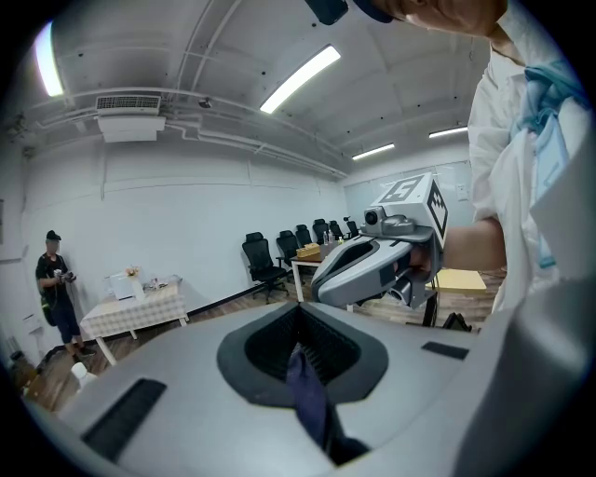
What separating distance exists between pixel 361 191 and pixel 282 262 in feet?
12.565

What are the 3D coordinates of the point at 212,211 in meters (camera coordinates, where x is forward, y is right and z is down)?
(2.215, -1.473, -0.414)

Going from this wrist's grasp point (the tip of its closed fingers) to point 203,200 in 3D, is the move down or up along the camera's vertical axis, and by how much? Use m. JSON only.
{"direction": "up", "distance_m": 0.650}

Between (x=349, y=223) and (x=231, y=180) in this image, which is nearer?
(x=231, y=180)

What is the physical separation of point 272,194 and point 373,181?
357.5 centimetres

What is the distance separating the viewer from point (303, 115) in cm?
279.6

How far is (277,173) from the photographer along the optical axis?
3.260 m

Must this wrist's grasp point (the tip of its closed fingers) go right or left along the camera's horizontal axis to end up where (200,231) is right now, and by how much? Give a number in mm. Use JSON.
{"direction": "left", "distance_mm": 1607}

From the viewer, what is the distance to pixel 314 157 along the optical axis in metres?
3.954

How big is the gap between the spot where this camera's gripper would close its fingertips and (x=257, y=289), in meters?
2.882

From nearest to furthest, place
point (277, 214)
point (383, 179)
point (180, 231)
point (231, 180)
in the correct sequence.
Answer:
point (180, 231) → point (231, 180) → point (277, 214) → point (383, 179)

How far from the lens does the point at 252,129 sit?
2539mm

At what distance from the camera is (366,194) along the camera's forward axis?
464.1 cm

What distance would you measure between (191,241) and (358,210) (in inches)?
200.39

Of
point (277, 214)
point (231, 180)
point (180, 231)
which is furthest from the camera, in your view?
point (277, 214)

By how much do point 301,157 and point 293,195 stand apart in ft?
3.133

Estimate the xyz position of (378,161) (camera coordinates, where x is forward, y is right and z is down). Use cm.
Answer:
(408.8, 275.5, -252.9)

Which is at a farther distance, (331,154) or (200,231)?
(331,154)

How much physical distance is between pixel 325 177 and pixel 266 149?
2660 mm

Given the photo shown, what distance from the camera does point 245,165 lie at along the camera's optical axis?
268.6 centimetres

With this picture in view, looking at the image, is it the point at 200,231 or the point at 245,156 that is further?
the point at 245,156

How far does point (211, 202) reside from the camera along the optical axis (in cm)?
220.9

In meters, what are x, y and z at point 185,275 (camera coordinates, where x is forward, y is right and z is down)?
(1.822, -1.750, 0.621)

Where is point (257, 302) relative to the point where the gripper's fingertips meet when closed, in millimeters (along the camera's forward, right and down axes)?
(2069, -679, 1063)

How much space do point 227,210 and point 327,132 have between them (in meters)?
3.544

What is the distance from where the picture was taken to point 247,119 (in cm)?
209.8

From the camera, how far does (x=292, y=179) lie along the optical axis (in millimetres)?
3616
